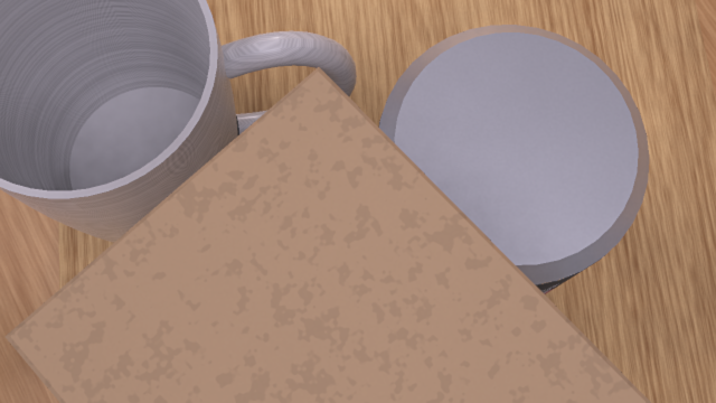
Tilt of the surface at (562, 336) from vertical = 90°
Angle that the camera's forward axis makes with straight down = 14°
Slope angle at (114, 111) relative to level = 0°
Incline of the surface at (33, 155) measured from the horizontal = 85°
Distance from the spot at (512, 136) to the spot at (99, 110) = 0.185 m
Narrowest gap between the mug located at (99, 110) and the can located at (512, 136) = 0.023 m
